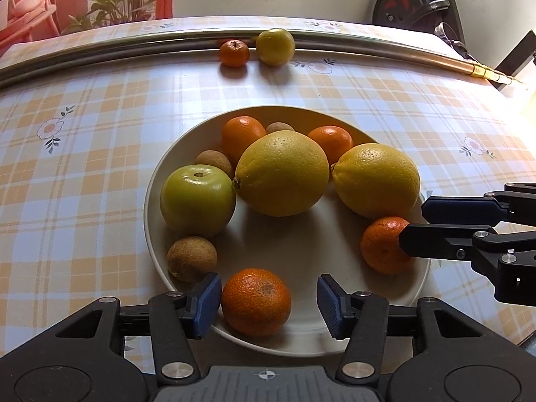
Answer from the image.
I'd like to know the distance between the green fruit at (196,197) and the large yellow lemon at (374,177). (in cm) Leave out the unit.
11.3
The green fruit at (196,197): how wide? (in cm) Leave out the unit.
4.3
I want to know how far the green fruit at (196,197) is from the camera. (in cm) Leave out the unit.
16.3
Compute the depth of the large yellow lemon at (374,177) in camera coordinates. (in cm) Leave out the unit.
19.1
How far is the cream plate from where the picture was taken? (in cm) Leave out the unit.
19.9
